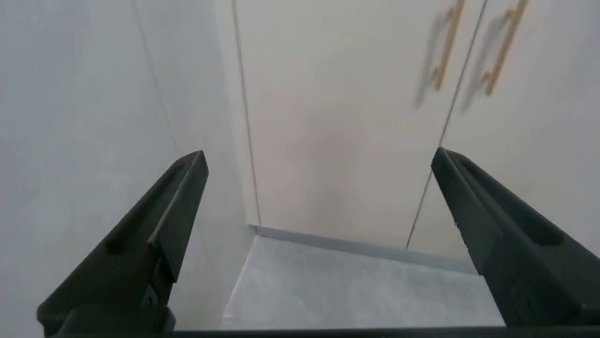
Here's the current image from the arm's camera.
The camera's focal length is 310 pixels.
> Camera distance of pixel [350, 43]?
I'd say 20.3 in.
> Next: the double cabinet doors at [375, 122] or pixel [342, 198], which is closer to the camera?
That's the double cabinet doors at [375, 122].
> Let me know the depth of pixel [361, 302].
Pixel [361, 302] sits about 31.2 in away.
> Camera distance of pixel [301, 17]?
About 20.0 in from the camera.
> Estimate depth: pixel [217, 315].
Approximately 28.3 in.
> What's the as-the-crow-flies distance from the double cabinet doors at [375, 122] to pixel [361, 302]?
I get 18.9 in.
> How far is pixel [217, 315] away from pixel [350, 43]?
They're about 25.8 in apart.
> Please give distance of pixel [342, 198] from pixel [301, 17].
It comes to 15.8 in.
